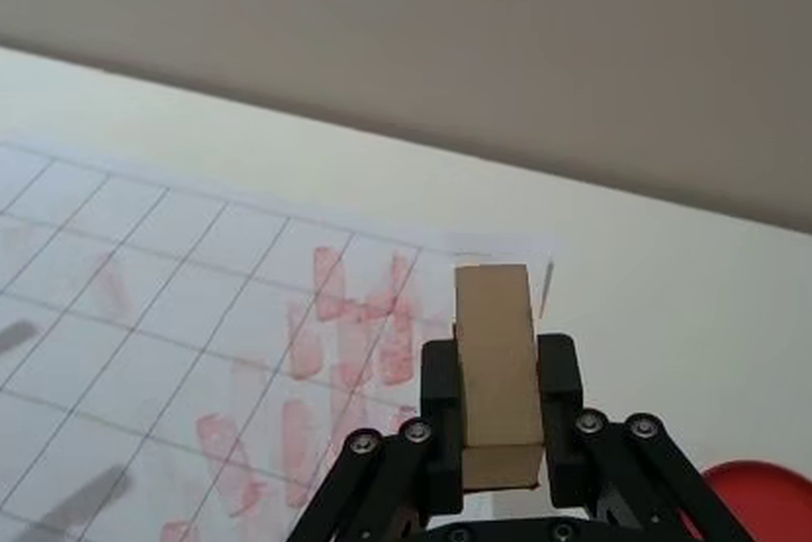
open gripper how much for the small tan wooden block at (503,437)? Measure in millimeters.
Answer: 16
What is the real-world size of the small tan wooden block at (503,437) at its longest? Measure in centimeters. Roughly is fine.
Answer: 5
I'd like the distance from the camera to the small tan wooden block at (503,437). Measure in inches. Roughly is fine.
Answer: 6
